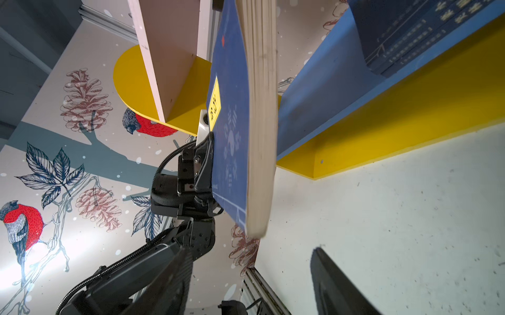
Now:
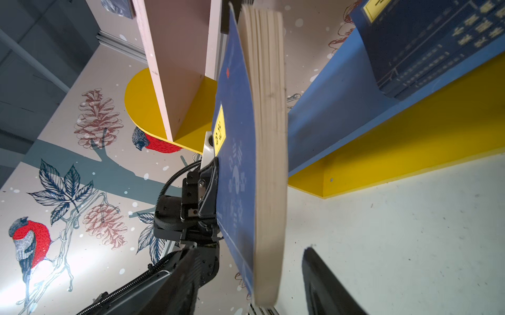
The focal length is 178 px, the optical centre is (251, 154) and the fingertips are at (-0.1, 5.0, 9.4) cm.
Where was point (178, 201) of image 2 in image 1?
[174, 179]
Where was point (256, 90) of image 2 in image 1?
[250, 50]
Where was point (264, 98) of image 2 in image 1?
[257, 58]
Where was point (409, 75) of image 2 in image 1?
[395, 51]
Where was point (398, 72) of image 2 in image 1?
[385, 48]
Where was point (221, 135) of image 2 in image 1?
[216, 108]
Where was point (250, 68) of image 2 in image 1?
[245, 28]
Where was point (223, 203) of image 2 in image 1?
[218, 173]
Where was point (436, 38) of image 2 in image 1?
[421, 13]
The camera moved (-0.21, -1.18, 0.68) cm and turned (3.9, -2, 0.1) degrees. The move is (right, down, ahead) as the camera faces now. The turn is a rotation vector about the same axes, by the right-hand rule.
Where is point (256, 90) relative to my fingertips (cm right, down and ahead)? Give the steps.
Match in image 1: (250, 50)
Lens distortion: small, but non-square pixels can throw off triangulation
Depth ≈ 7.7 cm
Right of the camera ≈ 0.2 cm
Down from the camera ≈ -2.6 cm
Offset = (right, down, depth) - fingertips = (0.2, -2.6, 7.7) - (-0.1, 5.0, 9.4) = (0.3, -7.6, -1.7) cm
Between the fingers? no
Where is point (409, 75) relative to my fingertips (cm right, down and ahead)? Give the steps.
Match in image 1: (395, 51)
Lens distortion: small, but non-square pixels can throw off triangulation
Depth ≈ 14.8 cm
Right of the camera ≈ 13.2 cm
Down from the camera ≈ -6.2 cm
Offset = (right, down, depth) - fingertips = (13.2, -6.2, 14.8) - (-0.1, 5.0, 9.4) = (13.3, -11.2, 5.4) cm
Between the fingers? no
